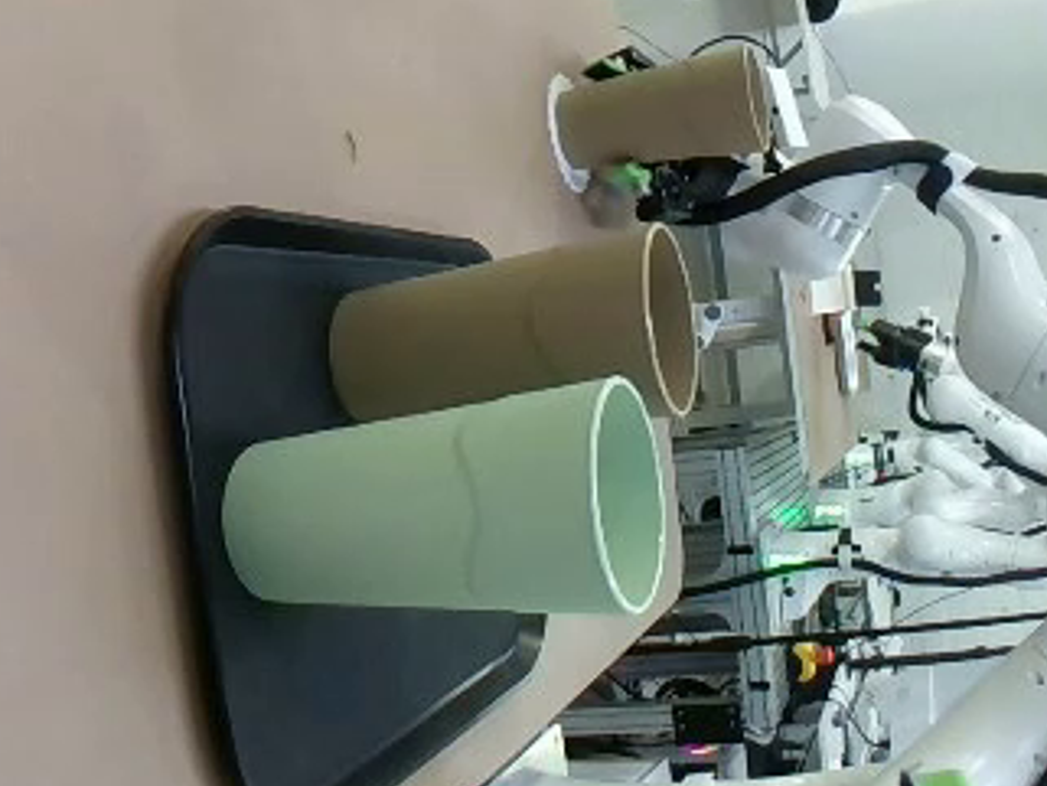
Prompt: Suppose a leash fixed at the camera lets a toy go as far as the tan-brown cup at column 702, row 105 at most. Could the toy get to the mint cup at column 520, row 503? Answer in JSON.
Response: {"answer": "yes"}

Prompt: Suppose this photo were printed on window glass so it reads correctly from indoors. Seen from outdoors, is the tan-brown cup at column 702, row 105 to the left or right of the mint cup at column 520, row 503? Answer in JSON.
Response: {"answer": "left"}

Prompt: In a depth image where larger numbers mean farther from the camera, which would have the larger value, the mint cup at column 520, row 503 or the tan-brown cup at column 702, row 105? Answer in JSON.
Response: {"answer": "the tan-brown cup"}

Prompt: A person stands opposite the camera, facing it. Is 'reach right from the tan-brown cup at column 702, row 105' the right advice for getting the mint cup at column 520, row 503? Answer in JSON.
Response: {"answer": "yes"}

